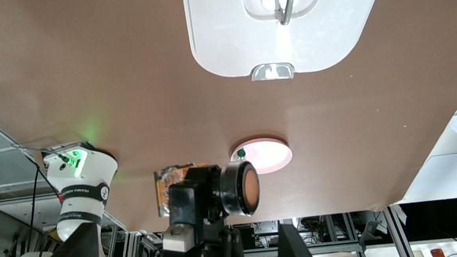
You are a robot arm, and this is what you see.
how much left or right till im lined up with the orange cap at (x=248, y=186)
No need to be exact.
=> The arm's lateral step to align the jaws with the orange cap at (x=248, y=186) is 5 centimeters right.
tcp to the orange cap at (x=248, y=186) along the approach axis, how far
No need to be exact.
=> Looking down the gripper's axis, the fingertips are behind the orange cap at (x=248, y=186) by 12 centimeters.
